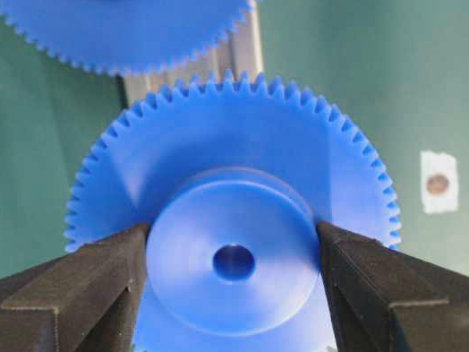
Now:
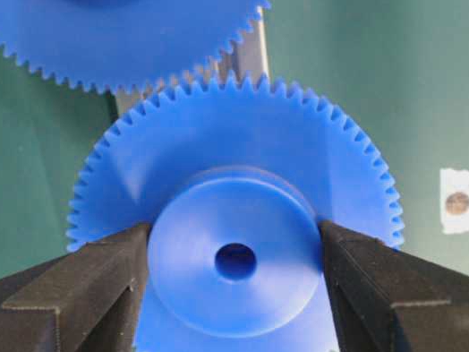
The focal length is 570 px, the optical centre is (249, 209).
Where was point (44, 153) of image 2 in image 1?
[60, 134]
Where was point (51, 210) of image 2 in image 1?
[65, 187]
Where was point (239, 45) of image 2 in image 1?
[234, 33]
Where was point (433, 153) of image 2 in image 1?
[414, 138]
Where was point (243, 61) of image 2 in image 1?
[238, 50]
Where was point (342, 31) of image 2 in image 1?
[330, 25]
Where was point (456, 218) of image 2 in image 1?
[436, 198]
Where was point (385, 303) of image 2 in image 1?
on the gripper
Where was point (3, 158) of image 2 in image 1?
[23, 139]
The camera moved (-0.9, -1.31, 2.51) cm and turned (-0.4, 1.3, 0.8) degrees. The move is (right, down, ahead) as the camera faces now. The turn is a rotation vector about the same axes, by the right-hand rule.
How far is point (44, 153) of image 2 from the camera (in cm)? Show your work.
In image 1: (60, 134)
Lens distortion: small
Corrected for the turn = (60, 134) rotated by (0.4, -1.3, -0.8) degrees = (44, 132)
Shift in y = 132 - 153 = -21 px
Pixels from centre = 132 - 209 = -77 px
Depth = (focal length × move down - pixels from centre × move ahead) / shift = (570 × (-1.31) - (-77) × 2.51) / (-21) = (-746.7 - (-193.27)) / (-21) = -553.43 / (-21) = 26.4 cm
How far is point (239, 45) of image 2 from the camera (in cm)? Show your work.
In image 1: (234, 33)
Lens distortion: small
Corrected for the turn = (234, 33) rotated by (0.4, -1.3, -0.8) degrees = (219, 29)
Shift in x = 219 - 239 = -20 px
Pixels from centre = 219 - 249 = -30 px
Depth = (focal length × move right - pixels from centre × move ahead) / shift = (570 × (-0.9) - (-30) × 2.51) / (-20) = (-513 - (-75.3)) / (-20) = -437.7 / (-20) = 21.9 cm
